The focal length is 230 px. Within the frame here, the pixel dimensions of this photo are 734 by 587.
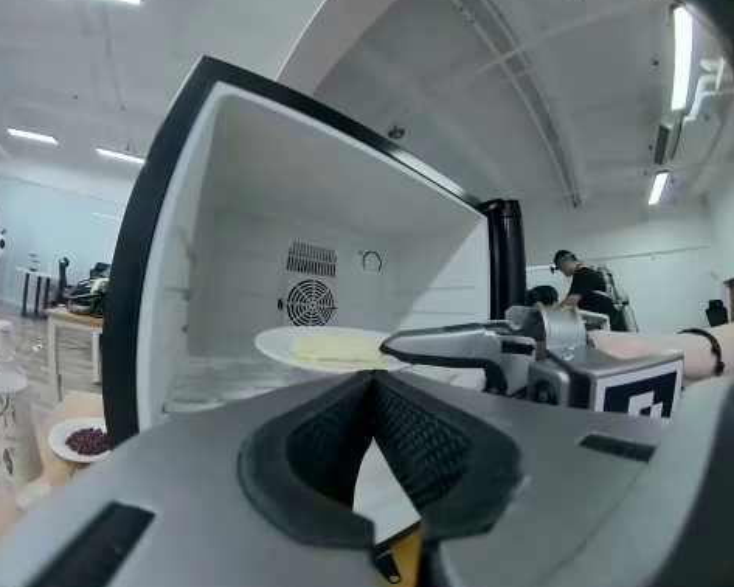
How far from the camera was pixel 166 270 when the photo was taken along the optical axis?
4.71 inches

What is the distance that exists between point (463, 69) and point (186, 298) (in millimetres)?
2869

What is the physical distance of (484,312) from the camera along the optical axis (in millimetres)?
314

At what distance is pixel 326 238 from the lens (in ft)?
1.275

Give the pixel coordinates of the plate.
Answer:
(275, 343)

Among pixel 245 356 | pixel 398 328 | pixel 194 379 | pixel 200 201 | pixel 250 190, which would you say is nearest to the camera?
pixel 200 201

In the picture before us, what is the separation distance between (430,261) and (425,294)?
0.187 feet

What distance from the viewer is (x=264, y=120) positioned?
14.3cm

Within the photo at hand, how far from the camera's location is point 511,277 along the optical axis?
0.302 meters

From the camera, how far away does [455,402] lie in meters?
0.079

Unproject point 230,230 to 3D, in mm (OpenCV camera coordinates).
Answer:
(-197, -86, 299)

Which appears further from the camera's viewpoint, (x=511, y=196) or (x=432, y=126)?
(x=511, y=196)

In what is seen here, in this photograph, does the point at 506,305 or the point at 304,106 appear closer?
the point at 304,106

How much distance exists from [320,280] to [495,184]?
4325 mm

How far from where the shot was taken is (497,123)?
2257mm

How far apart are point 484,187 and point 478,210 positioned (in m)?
4.186

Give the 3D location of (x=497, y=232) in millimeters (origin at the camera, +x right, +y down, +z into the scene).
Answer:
(196, -88, 316)

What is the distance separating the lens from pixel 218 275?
0.293 m
